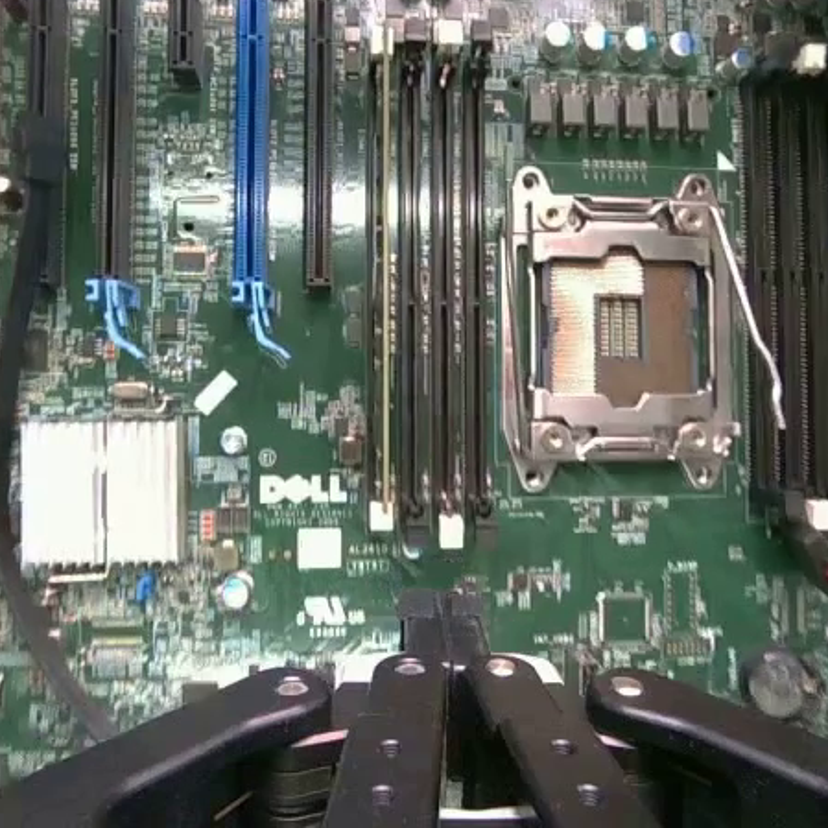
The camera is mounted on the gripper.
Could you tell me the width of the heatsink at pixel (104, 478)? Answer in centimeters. 4.7
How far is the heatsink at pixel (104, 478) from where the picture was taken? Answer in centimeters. 20.9
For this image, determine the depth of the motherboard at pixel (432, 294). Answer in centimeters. 22.5
